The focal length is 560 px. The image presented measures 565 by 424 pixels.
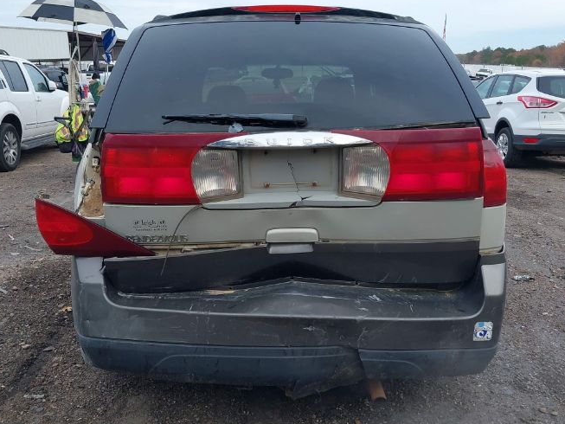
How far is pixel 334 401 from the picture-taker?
272cm

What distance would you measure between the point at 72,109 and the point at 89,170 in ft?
14.8

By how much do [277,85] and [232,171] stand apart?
0.48 meters

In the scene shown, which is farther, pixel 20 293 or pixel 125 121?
pixel 20 293

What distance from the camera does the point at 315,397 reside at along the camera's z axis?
2.74 meters

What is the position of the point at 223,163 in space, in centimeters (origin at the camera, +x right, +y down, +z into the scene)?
(-22, -18, 211)

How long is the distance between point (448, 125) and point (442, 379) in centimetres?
144

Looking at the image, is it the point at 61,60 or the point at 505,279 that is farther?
the point at 61,60

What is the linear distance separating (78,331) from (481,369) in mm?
1610

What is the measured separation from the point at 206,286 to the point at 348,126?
835 millimetres

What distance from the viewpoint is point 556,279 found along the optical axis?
171 inches

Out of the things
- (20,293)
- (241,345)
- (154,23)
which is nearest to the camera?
(241,345)

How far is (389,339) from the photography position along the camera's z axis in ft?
7.01

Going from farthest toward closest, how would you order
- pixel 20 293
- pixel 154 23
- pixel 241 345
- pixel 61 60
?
pixel 61 60 → pixel 20 293 → pixel 154 23 → pixel 241 345

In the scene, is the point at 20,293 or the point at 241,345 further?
the point at 20,293

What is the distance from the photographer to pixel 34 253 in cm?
477

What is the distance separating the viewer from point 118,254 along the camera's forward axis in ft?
7.16

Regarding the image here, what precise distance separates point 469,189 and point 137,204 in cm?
127

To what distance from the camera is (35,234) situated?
529 cm

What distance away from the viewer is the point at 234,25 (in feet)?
8.24

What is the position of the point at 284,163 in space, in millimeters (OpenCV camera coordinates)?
(6, -185, 2124)

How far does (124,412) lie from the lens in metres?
2.62

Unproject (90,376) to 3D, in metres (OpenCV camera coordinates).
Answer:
(-0.98, 0.84, 2.90)
